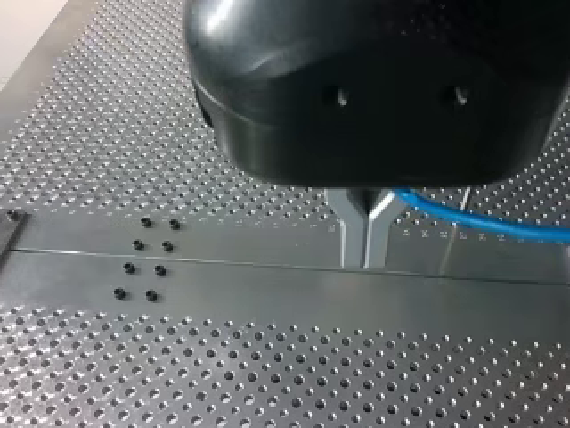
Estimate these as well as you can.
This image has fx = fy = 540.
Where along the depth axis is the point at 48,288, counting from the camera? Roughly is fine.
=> Around 54 centimetres.
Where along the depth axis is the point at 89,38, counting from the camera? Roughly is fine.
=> Around 84 centimetres.
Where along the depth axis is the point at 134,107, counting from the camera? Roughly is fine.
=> Around 72 centimetres.
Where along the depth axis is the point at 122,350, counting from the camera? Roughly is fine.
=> Around 49 centimetres.
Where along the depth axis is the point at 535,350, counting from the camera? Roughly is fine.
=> Around 47 centimetres.
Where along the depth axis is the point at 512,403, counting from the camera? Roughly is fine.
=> Around 44 centimetres.
